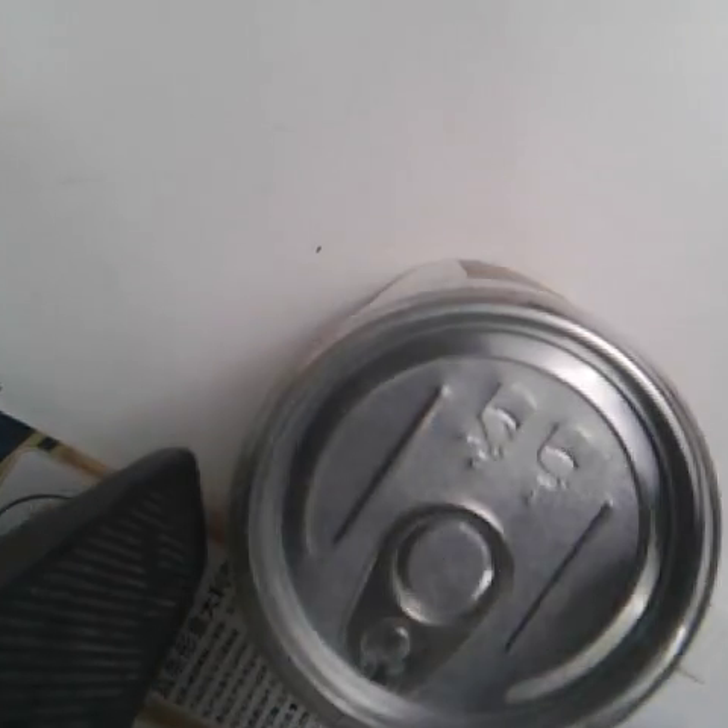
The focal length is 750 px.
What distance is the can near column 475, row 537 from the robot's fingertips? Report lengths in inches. 0.4 in
